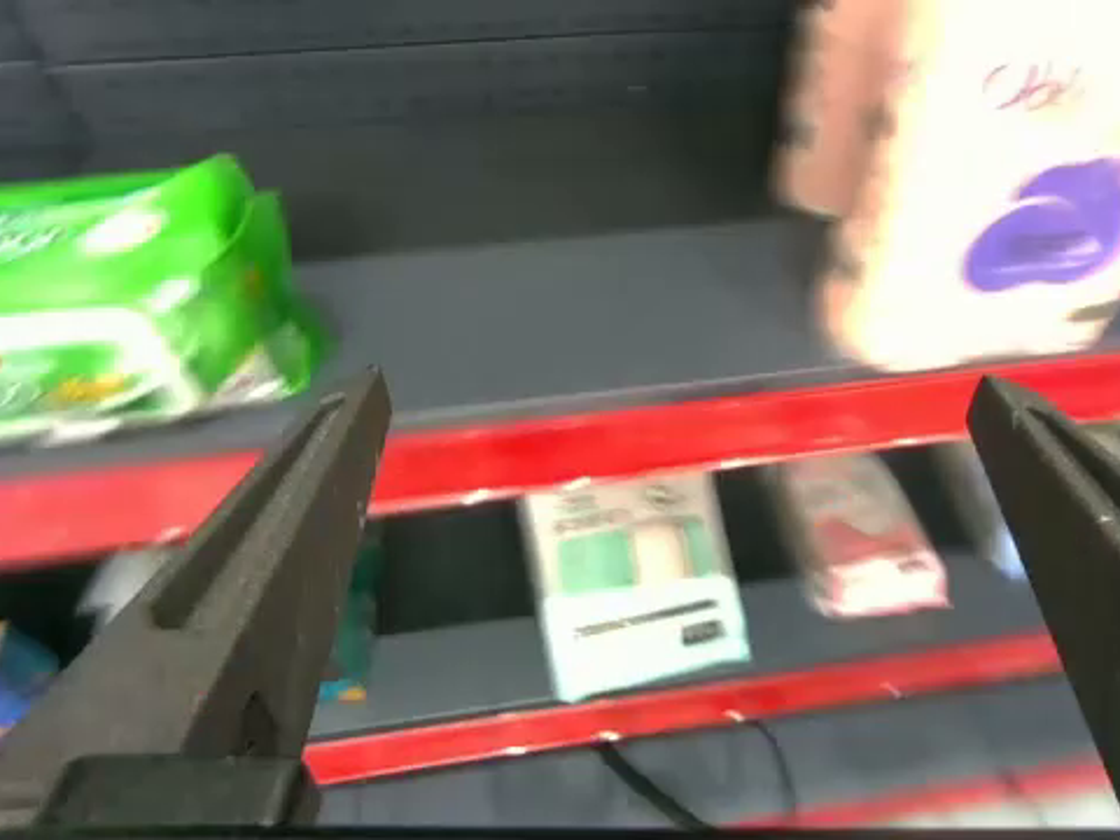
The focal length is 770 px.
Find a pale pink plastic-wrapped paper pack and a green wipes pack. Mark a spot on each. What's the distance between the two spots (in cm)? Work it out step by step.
Pale pink plastic-wrapped paper pack: pixel (1072, 103), depth ≈ 27.8 cm
Green wipes pack: pixel (92, 306), depth ≈ 30.2 cm
Offset in the image plane ≈ 38.0 cm
Depth offset = 30.2 - 27.8 = 2.4 cm
Straight-line distance = sqrt(offset in the image plane^2 + depth offset^2) = sqrt(38.0^2 + 2.4^2) = 38.1 cm
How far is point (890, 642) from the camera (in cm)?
71.3
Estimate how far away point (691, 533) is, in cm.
69.2
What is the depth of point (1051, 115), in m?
0.28
